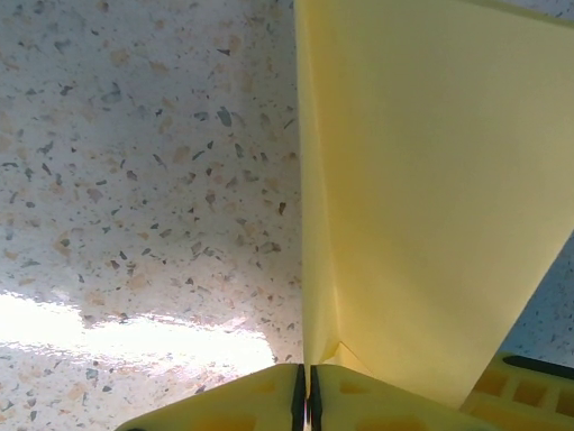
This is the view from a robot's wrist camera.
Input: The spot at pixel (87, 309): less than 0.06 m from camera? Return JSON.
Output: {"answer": false}
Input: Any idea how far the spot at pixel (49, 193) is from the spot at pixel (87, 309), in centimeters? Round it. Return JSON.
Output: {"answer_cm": 3}
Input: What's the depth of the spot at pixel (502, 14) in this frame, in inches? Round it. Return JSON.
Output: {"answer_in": 3}
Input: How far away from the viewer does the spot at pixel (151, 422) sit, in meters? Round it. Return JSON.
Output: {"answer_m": 0.06}
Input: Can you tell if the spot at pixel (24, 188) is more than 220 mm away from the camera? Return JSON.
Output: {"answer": false}
